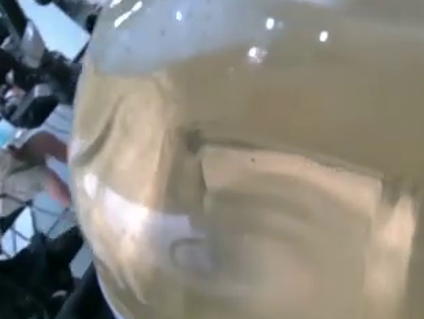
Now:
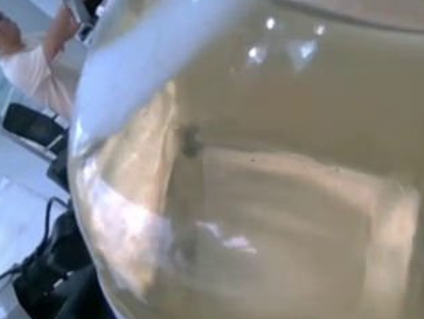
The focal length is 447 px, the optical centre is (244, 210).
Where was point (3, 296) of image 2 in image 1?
out of view
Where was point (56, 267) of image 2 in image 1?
out of view
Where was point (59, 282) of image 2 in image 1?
out of view
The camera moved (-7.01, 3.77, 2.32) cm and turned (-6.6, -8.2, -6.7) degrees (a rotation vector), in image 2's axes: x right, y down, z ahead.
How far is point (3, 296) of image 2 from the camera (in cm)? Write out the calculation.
Match in image 1: out of view, so can't triangulate
Depth ≈ 61.2 cm
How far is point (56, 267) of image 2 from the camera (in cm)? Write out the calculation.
Match in image 1: out of view, so can't triangulate
Depth ≈ 60.3 cm
